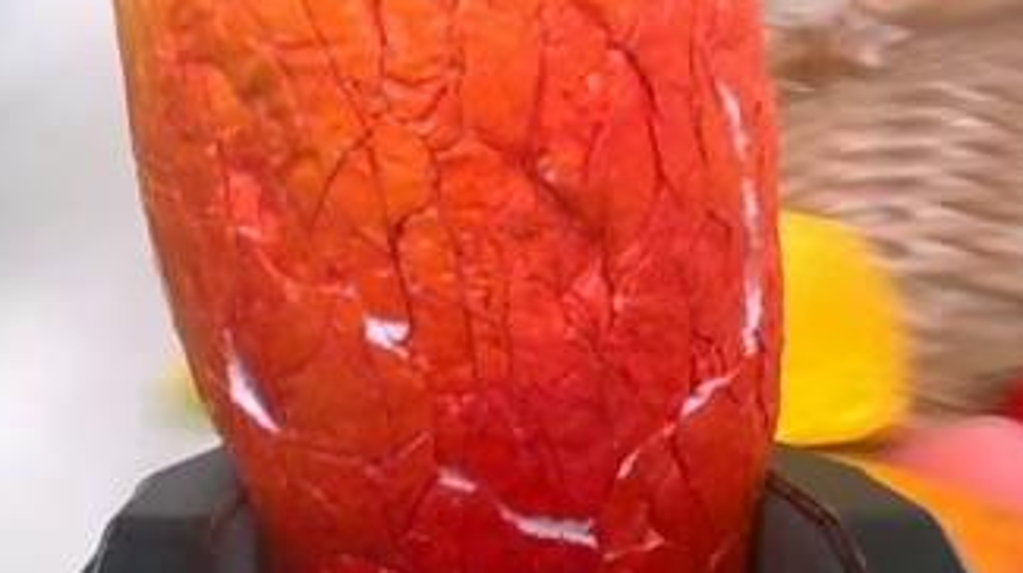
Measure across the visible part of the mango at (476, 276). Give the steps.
Real span ≈ 3.8 cm
Opposite edges: (170, 308), (775, 246)
Apparent span = √((775 - 170)² + (308 - 246)²) = 608 px
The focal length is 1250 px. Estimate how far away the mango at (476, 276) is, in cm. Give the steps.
Depth = focal length × real span / apparent span = 1250 × 3.8 / 608 = 7.8 cm
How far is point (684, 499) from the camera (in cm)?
7.7
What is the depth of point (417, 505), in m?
0.075
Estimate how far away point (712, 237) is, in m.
0.075
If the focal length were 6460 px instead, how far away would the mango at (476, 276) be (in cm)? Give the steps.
Depth = focal length × real span / apparent span = 6460 × 3.8 / 608 = 40.4 cm
